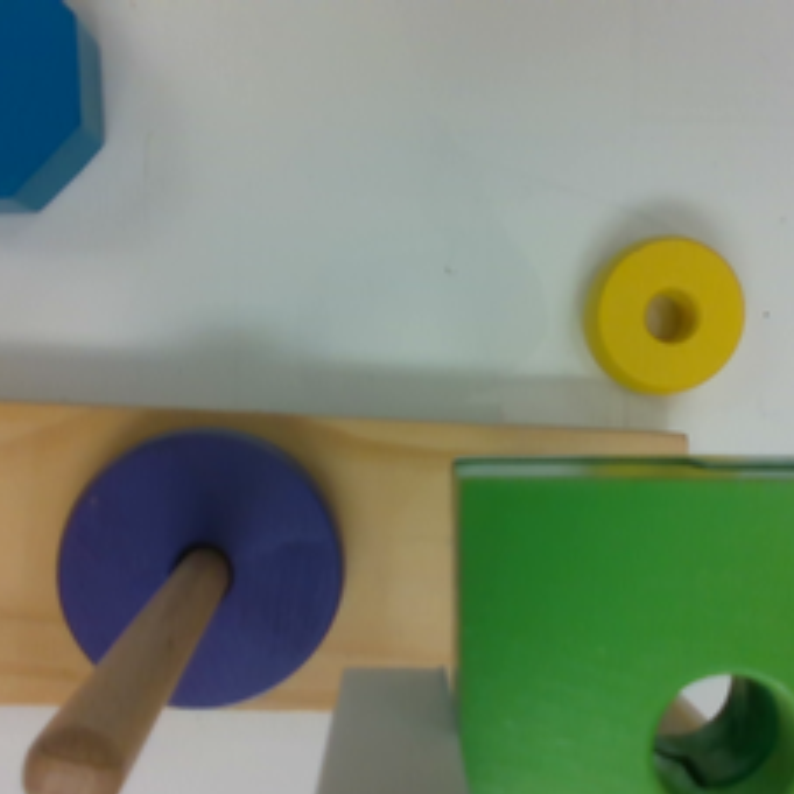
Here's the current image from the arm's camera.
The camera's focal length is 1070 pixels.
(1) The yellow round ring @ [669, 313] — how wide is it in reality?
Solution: 0.046 m
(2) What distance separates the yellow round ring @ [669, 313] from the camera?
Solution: 0.328 m
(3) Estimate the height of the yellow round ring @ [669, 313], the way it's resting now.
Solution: 0.018 m
